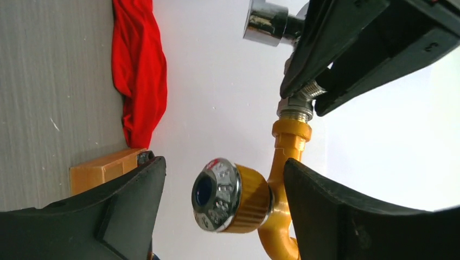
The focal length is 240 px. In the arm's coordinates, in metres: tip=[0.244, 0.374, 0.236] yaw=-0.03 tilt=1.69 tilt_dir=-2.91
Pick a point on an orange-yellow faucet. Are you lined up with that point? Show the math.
Orange-yellow faucet: at (282, 162)
Spot straight below the gripper: (222, 161)
Error right in the picture: about 0.006 m
Error up in the picture: about 0.000 m
Picture right, in the arm's axes = (cos(yaw), sin(yaw)) = (cos(-0.03), sin(-0.03)) = (1.000, -0.030)
Picture up, in the arm's axes = (-sin(yaw), cos(yaw)) = (0.030, 1.000)
Move = error right * picture right + error up * picture up = 0.006 * (1.000, -0.030) + 0.000 * (0.030, 1.000) = (0.006, 0.000) m
New position = tip + move = (0.244, 0.374) + (0.006, 0.000) = (0.250, 0.374) m
Distance to move = sqrt(0.006^2 + 0.000^2) = 0.006 m
Lined up (within 0.02 m)? 0.006 < 0.02, so yes
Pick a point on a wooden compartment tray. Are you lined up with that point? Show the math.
Wooden compartment tray: at (103, 170)
Spot straight below the gripper: (222, 161)
Error right in the picture: about -0.168 m
Error up in the picture: about 0.151 m, after correcting for the viewing angle (in raw pixels, the point is below the landing spot)
Picture right, in the arm's axes = (cos(yaw), sin(yaw)) = (cos(-0.03), sin(-0.03)) = (1.000, -0.030)
Picture up, in the arm's axes = (-sin(yaw), cos(yaw)) = (0.030, 1.000)
Move = error right * picture right + error up * picture up = -0.168 * (1.000, -0.030) + 0.151 * (0.030, 1.000) = (-0.163, 0.156) m
New position = tip + move = (0.244, 0.374) + (-0.163, 0.156) = (0.081, 0.530) m
Distance to move = sqrt((-0.163)^2 + 0.156^2) = 0.226 m
Lined up (within 0.02 m)? 0.226 >= 0.02, so no
